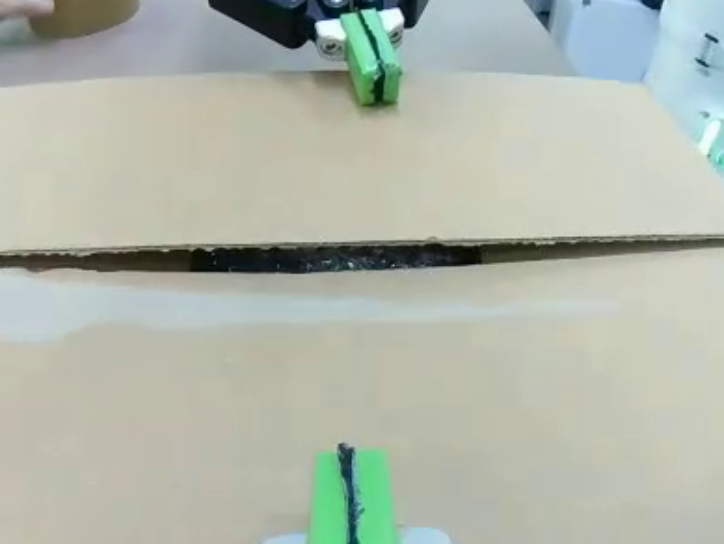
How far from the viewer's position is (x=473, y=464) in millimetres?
155

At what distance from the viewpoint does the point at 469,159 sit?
0.843 ft

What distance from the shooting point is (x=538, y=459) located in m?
0.157

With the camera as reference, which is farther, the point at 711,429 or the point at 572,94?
the point at 572,94

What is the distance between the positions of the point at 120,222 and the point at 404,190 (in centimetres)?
9.9

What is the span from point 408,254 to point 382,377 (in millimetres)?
67

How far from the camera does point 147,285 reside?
0.196 metres

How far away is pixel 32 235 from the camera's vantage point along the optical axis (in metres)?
0.207

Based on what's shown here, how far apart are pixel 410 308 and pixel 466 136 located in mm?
95

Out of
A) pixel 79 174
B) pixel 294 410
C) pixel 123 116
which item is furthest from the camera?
pixel 123 116

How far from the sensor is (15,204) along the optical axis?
221 millimetres

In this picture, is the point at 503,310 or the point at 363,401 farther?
the point at 503,310

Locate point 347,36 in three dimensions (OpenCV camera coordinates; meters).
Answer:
(-0.005, -0.100, 0.276)

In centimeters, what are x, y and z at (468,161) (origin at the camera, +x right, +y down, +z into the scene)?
(4.1, -4.2, 25.6)

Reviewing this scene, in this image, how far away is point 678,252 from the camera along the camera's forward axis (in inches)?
8.62

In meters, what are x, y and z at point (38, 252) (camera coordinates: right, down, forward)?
(-0.104, -0.007, 0.201)

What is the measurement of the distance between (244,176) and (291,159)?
20 mm

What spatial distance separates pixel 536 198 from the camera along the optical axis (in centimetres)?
24.2

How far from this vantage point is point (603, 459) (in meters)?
0.158

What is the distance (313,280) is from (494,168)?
0.293ft

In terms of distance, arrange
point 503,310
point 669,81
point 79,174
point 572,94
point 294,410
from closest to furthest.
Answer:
point 294,410 < point 503,310 < point 79,174 < point 572,94 < point 669,81

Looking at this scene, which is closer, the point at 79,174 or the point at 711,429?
the point at 711,429

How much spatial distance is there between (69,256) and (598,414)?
0.168m
